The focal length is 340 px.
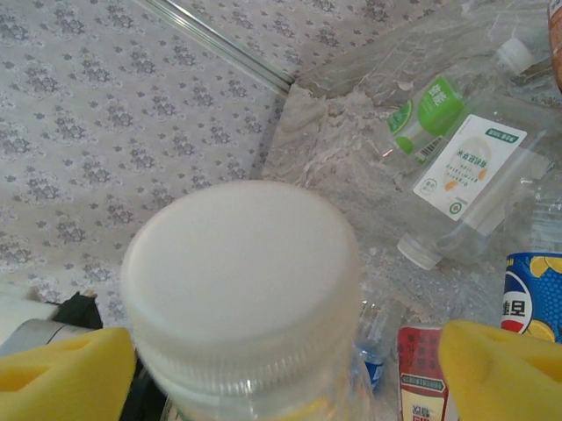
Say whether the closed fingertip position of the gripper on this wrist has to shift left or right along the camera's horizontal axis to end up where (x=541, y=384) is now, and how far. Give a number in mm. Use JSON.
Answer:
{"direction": "right", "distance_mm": 44}

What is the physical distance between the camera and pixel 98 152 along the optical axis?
2.059ft

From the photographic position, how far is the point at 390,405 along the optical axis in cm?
33.1

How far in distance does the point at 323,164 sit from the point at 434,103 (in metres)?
0.237

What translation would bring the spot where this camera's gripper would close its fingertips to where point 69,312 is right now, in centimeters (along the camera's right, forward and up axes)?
(-13.1, 11.5, -2.7)

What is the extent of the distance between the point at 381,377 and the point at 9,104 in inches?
26.74

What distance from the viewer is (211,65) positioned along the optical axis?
0.733 metres

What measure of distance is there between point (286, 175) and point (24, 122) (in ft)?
1.488

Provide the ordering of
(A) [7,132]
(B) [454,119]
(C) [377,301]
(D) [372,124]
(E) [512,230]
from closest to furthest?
(E) [512,230], (B) [454,119], (C) [377,301], (D) [372,124], (A) [7,132]

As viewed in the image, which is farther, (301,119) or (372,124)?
(301,119)

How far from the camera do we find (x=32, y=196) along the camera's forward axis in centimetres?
57.6

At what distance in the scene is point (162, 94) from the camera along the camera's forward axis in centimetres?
68.3

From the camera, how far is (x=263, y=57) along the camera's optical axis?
76.0cm

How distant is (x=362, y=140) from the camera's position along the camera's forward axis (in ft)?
1.656

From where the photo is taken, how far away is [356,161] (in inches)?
19.58

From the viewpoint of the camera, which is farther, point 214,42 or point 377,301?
point 214,42

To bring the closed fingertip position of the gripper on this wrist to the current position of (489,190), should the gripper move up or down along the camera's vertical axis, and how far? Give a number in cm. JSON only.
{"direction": "up", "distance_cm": 5.2}

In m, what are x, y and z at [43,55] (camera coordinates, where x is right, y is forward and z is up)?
(-0.405, 0.576, 0.264)

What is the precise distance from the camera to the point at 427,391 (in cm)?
24.6

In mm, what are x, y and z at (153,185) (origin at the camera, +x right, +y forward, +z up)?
(-257, 682, 51)

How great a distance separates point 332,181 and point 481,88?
22.9 cm

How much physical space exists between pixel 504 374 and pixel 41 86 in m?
0.724

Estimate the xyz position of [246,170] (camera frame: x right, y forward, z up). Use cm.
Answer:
(-8.3, 79.1, 9.3)

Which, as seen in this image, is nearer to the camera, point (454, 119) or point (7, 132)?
point (454, 119)

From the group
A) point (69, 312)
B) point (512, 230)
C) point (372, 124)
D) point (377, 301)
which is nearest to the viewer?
point (69, 312)

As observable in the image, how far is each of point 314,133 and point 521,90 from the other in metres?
0.332

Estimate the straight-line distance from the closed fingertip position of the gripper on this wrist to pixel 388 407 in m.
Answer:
0.303
